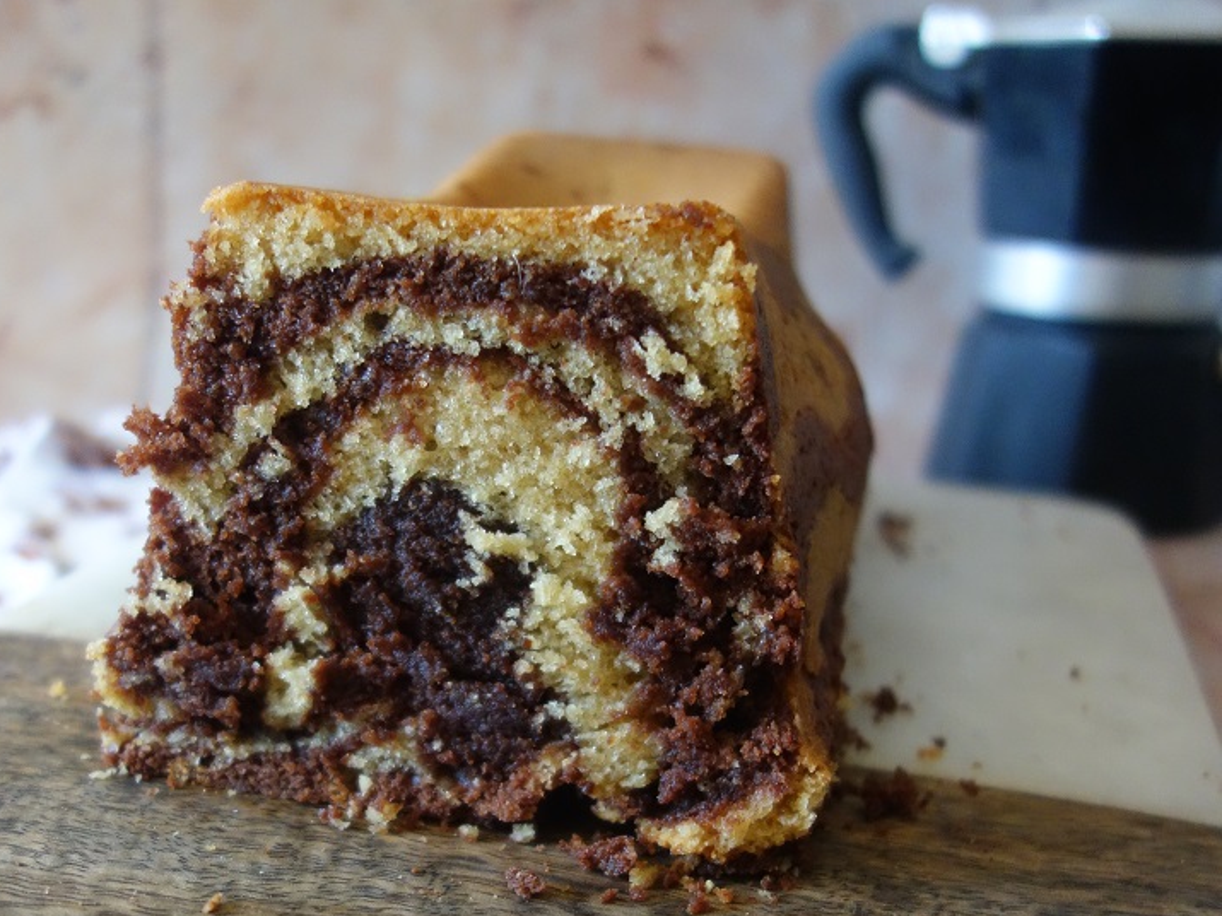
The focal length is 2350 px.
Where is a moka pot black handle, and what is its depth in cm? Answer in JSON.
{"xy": [855, 139], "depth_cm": 69.4}
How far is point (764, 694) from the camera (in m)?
0.472
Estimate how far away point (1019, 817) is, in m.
0.492
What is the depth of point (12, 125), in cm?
79.4
